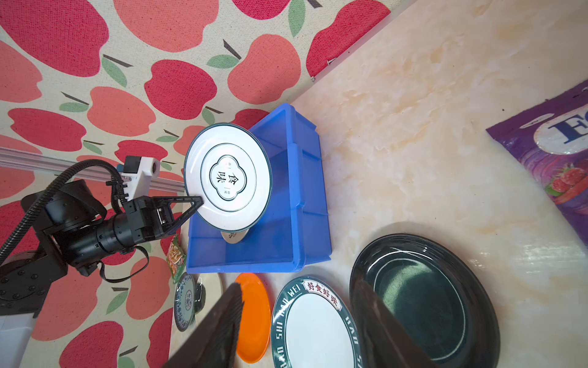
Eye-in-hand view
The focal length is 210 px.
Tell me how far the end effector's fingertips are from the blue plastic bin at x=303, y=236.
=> My estimate: 18 cm.
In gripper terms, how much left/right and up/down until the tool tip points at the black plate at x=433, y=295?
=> You'd go 16 cm right and 13 cm down.
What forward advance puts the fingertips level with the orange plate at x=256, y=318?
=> Close to 19 cm.
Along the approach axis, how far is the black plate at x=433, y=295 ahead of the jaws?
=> About 9 cm.
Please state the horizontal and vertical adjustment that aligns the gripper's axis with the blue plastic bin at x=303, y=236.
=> You'd move 1 cm right and 10 cm down.
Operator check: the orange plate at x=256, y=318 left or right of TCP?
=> Left, I think.
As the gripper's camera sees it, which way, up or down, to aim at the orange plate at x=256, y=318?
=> Down in the wrist-cam view.
